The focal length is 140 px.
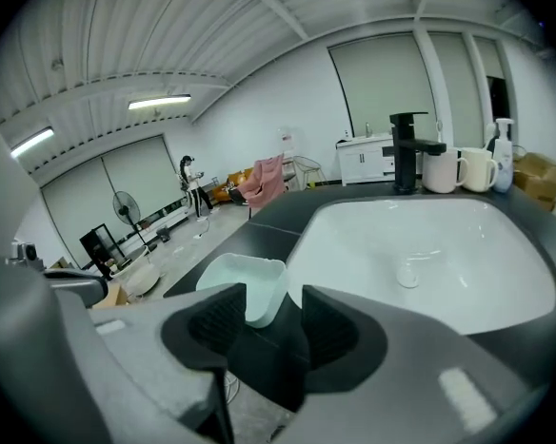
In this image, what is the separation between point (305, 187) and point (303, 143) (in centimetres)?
90.6

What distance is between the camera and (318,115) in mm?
2170

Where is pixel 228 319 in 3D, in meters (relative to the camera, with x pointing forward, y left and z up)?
(0.075, 0.029, -0.059)

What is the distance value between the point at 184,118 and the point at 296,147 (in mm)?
3625

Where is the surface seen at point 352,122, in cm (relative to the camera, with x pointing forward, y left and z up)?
(204.1, -133.1, 174.4)

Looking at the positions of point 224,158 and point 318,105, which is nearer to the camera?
point 318,105

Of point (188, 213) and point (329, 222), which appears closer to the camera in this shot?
point (329, 222)

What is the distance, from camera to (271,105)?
2.40 meters

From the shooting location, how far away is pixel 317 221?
0.32 m

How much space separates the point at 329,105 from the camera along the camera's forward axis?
199.3 cm

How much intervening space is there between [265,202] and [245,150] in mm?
2007

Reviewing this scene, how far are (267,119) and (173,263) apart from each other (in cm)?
319.7

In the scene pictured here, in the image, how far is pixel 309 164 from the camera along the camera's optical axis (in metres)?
2.72

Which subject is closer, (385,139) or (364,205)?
(364,205)

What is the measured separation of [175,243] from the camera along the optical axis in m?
2.47

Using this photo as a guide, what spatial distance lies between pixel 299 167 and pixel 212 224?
2.04m

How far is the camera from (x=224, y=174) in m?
3.97

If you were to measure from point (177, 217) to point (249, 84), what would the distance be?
12.441 ft

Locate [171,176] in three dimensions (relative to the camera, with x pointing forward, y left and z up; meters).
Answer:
(3.382, 3.005, 1.266)

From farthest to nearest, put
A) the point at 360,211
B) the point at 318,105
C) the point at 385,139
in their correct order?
1. the point at 318,105
2. the point at 385,139
3. the point at 360,211

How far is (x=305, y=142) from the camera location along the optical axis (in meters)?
2.52

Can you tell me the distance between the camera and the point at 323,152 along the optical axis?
247.8 cm

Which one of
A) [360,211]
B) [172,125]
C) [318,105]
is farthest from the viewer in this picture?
[172,125]
